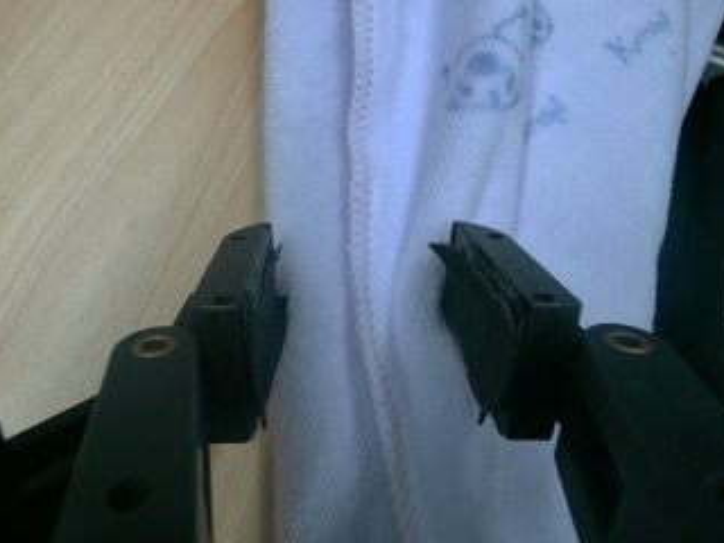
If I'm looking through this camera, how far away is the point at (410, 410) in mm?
95 mm
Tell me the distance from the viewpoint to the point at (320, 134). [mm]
108 mm
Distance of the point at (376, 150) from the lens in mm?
107 mm
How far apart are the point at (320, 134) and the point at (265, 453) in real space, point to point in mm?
67 mm
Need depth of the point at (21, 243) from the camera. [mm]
107 mm
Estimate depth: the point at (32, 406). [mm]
97 mm
